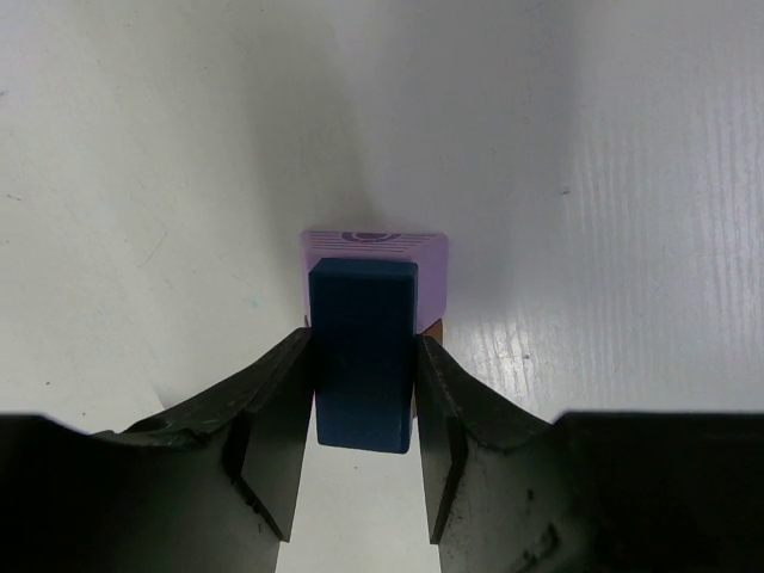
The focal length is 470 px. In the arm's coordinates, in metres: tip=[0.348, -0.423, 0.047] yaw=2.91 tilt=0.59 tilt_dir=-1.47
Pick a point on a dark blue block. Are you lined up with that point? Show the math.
Dark blue block: at (362, 299)
Spot straight below the gripper: (362, 343)
Gap right in the image ≈ 0.003 m
Gap up in the image ≈ 0.019 m
Image right, in the arm's axes = (cos(yaw), sin(yaw)) = (cos(2.91), sin(2.91)) = (-0.973, 0.230)
Image up, in the arm's axes = (-sin(yaw), cos(yaw)) = (-0.230, -0.973)
Move = gap right × image right + gap up × image up = 0.003 × (-0.973, 0.230) + 0.019 × (-0.230, -0.973) = (-0.007, -0.018) m
Target = tip + move = (0.348, -0.423) + (-0.007, -0.018) = (0.341, -0.441) m
Distance to move = √((-0.007)² + (-0.018)²) = 0.019 m
Lined up (within 0.02 m)? 0.019 < 0.02, so yes
